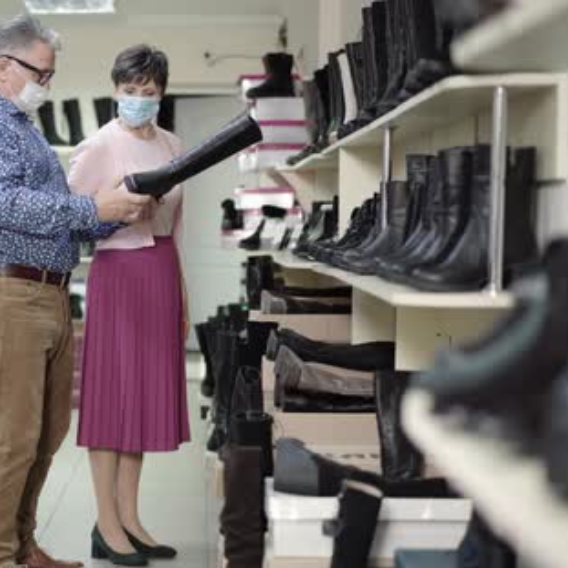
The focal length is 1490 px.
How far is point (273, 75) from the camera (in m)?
6.86
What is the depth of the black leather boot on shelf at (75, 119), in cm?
1218.8
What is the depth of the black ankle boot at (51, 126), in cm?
1205.5
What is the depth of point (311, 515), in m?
2.74
